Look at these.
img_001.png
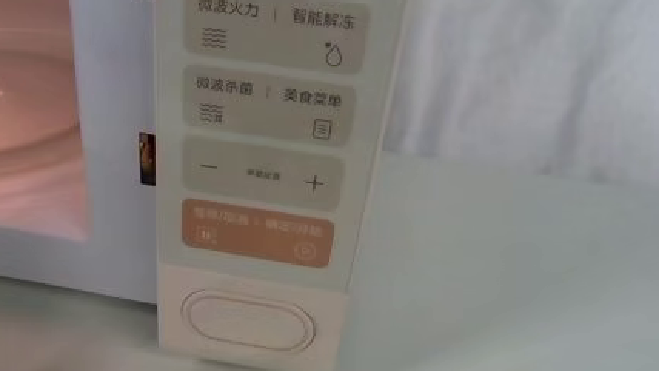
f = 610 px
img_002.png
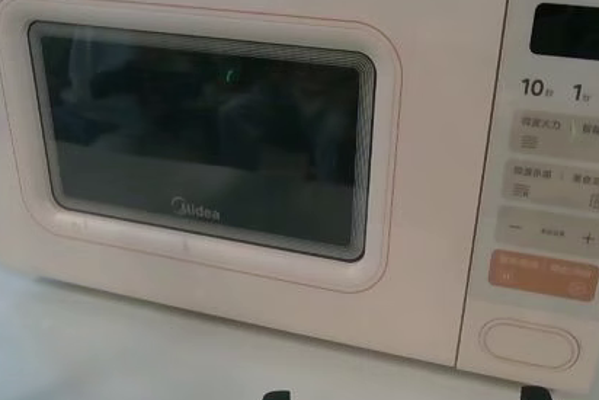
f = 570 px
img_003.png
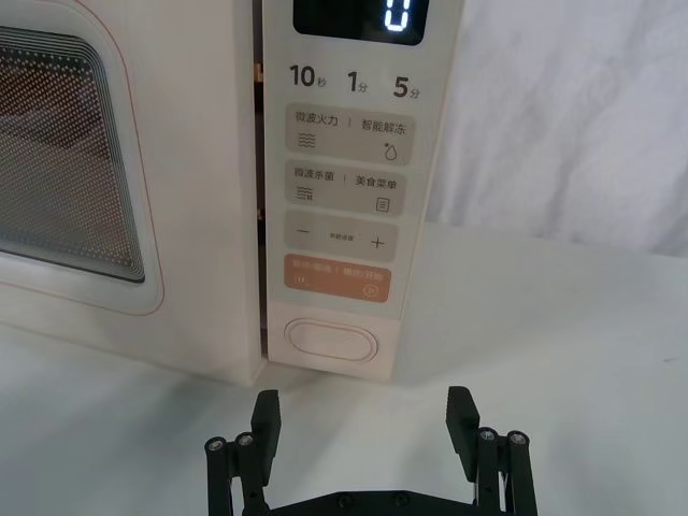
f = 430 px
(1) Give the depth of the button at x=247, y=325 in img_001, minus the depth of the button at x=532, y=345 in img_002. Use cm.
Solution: -7.7
